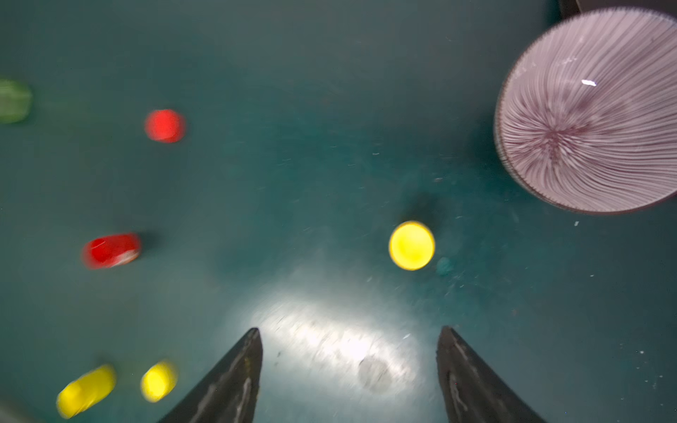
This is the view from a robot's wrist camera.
Input: How far into the scene is the yellow lid at pixel 412,241, counting from the camera? Round it.
Output: 18cm.
Input: Judging by the image, how wide do you think the yellow lid at pixel 412,241 is? Round it.
Output: 3cm.
